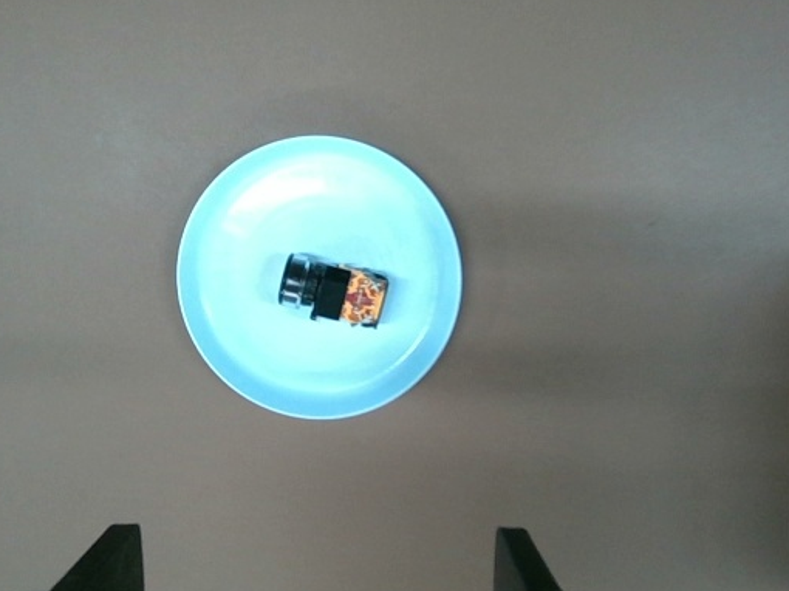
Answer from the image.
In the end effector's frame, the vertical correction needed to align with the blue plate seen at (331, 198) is 0.129 m up.
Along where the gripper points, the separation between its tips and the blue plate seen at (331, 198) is 0.236 m.
